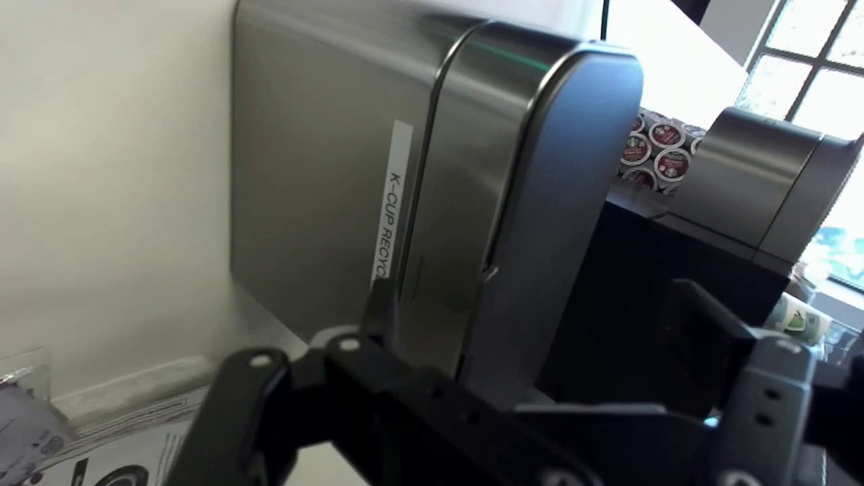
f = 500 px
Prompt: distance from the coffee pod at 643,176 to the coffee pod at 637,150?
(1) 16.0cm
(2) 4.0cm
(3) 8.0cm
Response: 2

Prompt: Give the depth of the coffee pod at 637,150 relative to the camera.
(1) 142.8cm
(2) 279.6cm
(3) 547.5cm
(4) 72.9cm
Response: 4

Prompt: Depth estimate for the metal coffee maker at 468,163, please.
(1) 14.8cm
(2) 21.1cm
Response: 2

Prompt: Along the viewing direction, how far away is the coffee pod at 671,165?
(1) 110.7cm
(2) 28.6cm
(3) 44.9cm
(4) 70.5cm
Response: 4

